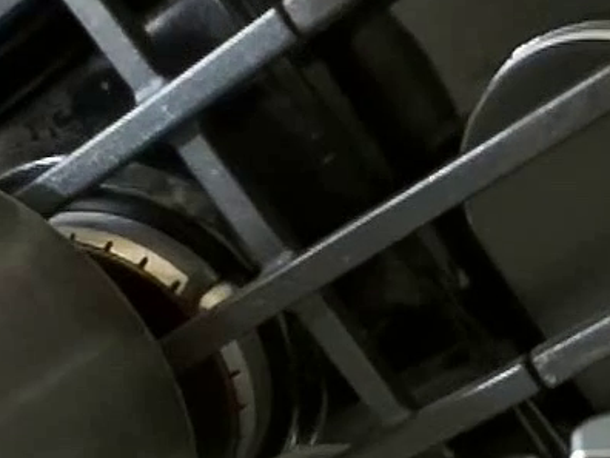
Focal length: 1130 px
<question>Guess how far the point at (211, 443) is from the lens.
Options: 20 cm | 110 cm | 62 cm | 35 cm</question>
<answer>35 cm</answer>
<question>Would you say the point at (544, 335) or the shiny steel pot seen at (39, 363) is farther from the camera?
Options: the point at (544, 335) | the shiny steel pot seen at (39, 363)</question>
<answer>the point at (544, 335)</answer>
<question>Report the point-to-point distance between the point at (8, 102) and the shiny steel pot seen at (39, 363).
Options: 25 cm | 13 cm</question>
<answer>13 cm</answer>
